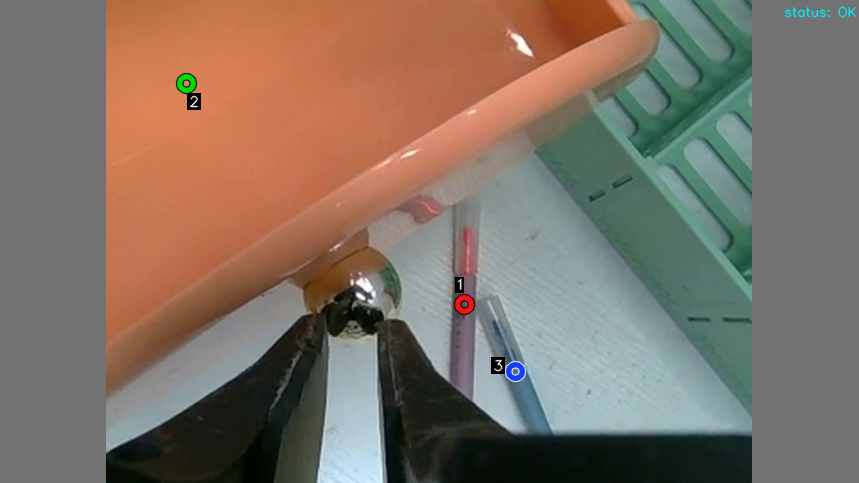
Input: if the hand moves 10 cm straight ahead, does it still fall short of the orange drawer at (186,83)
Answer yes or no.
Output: no
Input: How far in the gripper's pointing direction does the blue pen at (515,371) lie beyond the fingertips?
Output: 9.4 cm
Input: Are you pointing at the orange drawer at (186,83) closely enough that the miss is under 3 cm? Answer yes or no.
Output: no
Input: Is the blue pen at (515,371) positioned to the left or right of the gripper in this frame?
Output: right
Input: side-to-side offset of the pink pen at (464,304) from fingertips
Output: 5.2 cm to the right
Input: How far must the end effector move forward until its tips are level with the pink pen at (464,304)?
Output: 12.5 cm
